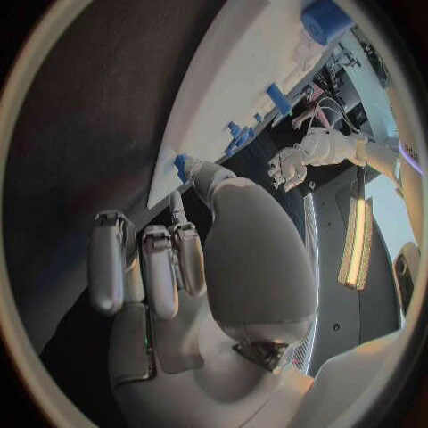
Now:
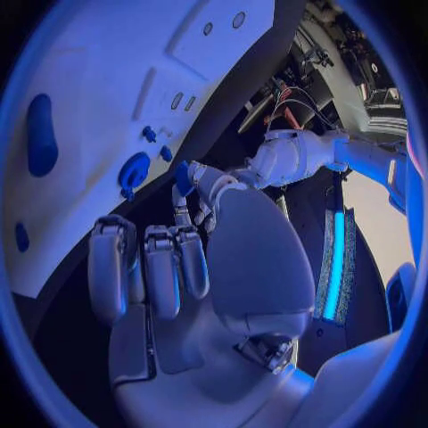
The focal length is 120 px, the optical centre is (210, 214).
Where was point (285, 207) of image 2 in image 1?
[312, 204]
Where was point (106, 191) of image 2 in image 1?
[227, 142]
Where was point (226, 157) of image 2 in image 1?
[260, 148]
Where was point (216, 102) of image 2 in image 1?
hidden
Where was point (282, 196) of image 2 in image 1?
[309, 193]
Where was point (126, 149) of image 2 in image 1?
[247, 121]
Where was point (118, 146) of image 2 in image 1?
[249, 117]
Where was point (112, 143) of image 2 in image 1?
[250, 114]
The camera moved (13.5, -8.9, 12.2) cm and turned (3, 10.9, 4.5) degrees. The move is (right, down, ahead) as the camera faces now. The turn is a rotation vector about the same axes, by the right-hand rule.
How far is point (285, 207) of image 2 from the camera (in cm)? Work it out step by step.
Same point in image 1: (312, 204)
Lens distortion: too large to triangulate
Estimated depth ≈ 246.4 cm
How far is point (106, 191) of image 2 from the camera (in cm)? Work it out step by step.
Same point in image 1: (227, 142)
Lens distortion: too large to triangulate
Estimated depth ≈ 14.0 cm
